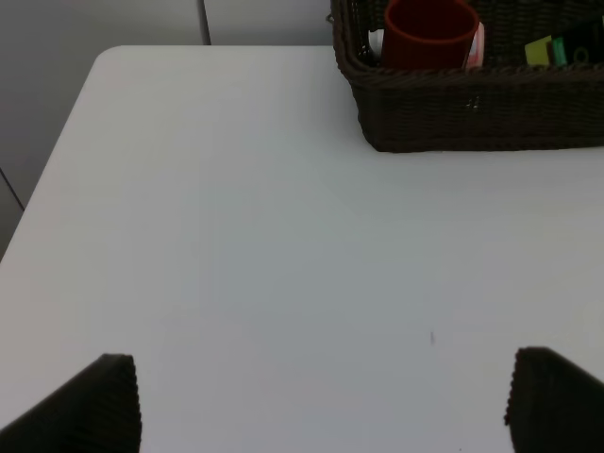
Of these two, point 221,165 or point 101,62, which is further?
point 101,62

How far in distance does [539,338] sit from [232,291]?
229mm

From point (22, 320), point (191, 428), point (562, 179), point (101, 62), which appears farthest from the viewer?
point (101, 62)

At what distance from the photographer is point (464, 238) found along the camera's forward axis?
477mm

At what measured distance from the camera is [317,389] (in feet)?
1.292

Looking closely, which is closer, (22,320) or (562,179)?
(22,320)

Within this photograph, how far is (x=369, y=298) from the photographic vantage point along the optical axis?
17.35 inches

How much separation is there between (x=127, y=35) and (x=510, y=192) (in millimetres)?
492

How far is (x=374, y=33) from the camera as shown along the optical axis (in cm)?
60.2

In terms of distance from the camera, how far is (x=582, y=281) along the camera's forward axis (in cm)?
44.5

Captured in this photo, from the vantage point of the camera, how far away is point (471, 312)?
0.430 metres

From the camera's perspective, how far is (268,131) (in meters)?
0.574

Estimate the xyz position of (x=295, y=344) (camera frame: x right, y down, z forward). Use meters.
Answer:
(-0.003, 0.088, 0.417)

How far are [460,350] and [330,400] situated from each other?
10.0 cm

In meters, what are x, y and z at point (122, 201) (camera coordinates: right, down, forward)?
(-0.160, -0.020, 0.516)

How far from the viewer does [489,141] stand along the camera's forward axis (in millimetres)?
533

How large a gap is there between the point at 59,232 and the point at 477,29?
39.9cm

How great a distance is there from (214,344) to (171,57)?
0.384 metres

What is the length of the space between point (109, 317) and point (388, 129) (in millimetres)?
285

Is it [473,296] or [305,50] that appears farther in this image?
[305,50]

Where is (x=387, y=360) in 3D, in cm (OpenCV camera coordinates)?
(6.1, 9.7, 40.6)

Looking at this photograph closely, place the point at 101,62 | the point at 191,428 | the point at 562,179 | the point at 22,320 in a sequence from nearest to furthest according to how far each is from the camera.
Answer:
the point at 191,428 < the point at 22,320 < the point at 562,179 < the point at 101,62

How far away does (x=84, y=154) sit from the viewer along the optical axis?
558 millimetres
